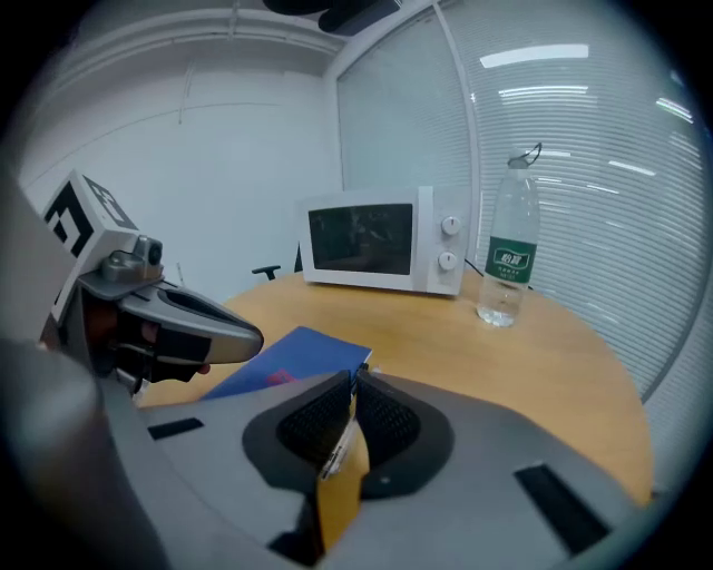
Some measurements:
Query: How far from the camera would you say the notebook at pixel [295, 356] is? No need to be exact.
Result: 0.23 m
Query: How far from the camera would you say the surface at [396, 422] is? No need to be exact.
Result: 0.06 m
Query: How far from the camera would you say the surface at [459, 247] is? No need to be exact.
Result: 0.33 m
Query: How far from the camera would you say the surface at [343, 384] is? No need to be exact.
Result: 0.10 m
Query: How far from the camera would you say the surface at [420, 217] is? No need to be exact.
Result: 0.32 m
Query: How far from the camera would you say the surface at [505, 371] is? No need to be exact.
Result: 0.17 m
